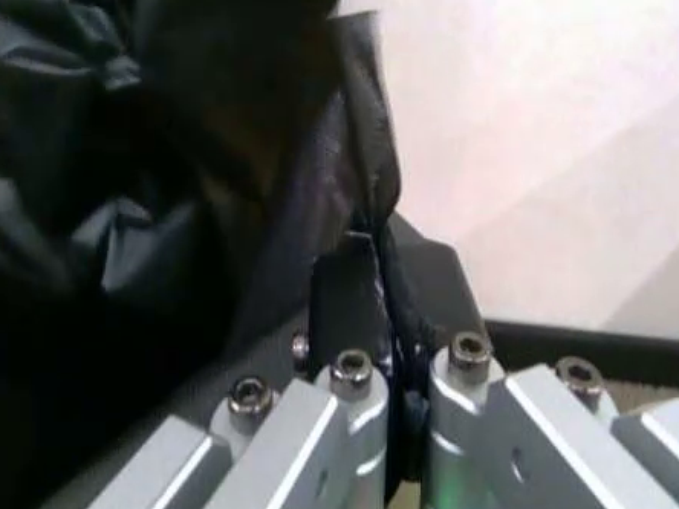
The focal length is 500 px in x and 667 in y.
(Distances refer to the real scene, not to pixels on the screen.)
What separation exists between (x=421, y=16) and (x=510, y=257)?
201mm

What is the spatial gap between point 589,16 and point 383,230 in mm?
310

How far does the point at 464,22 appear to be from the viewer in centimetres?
35.7

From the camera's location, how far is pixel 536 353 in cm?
53.7

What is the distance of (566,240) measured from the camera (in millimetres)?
459

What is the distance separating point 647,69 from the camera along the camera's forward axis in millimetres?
376

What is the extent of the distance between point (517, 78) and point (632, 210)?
0.15 m

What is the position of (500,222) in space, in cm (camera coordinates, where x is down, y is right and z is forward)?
(-2.2, 14.3, 44.8)

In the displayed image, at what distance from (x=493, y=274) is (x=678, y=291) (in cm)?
18.4

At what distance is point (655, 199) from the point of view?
437mm

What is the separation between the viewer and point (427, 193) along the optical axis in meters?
0.43

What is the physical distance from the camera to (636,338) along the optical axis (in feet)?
1.73

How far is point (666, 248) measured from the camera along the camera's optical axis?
465 mm

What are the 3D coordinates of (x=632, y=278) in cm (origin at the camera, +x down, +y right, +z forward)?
(1.7, 28.0, 48.4)

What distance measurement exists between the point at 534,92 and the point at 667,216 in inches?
6.58

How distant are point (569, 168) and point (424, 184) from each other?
0.12 meters

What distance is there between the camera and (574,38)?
14.34 inches

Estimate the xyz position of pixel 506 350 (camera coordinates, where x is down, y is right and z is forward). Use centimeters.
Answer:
(7.6, 17.6, 53.5)
